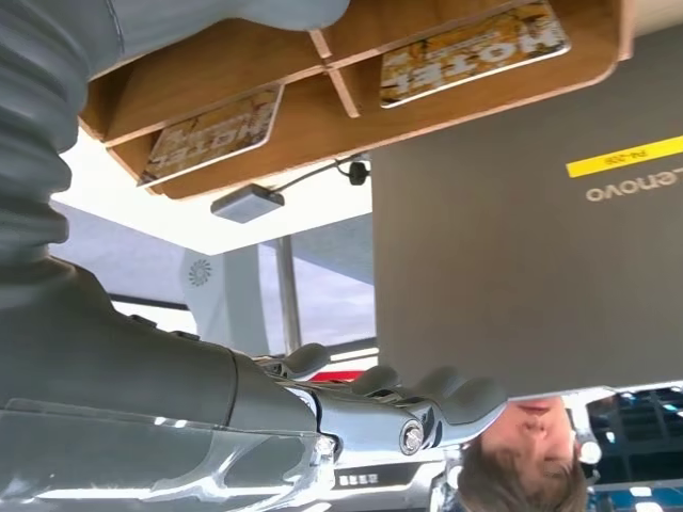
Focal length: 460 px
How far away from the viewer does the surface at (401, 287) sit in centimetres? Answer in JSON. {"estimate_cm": 30.1}
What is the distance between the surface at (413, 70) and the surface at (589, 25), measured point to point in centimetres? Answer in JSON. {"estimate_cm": 6.9}
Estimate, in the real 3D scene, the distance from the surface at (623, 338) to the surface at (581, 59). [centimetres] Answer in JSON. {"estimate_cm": 15.0}
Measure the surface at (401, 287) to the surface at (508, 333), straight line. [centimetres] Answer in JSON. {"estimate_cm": 7.6}
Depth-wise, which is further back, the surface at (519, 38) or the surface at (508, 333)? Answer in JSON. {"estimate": "surface at (508, 333)"}
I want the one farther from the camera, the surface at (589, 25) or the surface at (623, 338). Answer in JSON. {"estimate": "surface at (623, 338)"}
